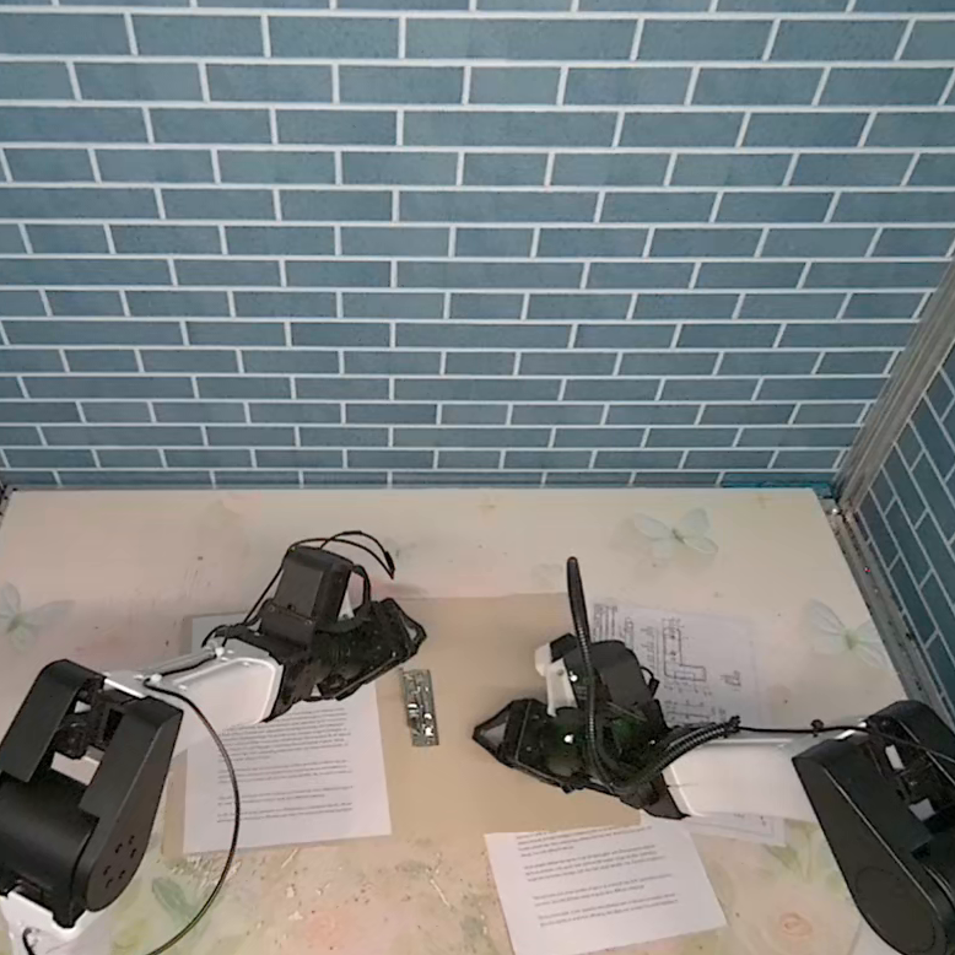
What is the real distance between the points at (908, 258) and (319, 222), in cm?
66.3
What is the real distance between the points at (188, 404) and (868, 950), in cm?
94.0
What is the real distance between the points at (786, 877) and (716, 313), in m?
0.632
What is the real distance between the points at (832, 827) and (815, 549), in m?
0.765
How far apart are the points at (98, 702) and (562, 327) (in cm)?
74.7
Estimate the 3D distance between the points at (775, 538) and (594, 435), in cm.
28.3
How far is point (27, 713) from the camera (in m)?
0.548
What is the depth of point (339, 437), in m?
1.216
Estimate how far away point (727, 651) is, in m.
1.077
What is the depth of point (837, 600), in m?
1.137
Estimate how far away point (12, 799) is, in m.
0.529
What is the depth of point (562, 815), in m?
0.926
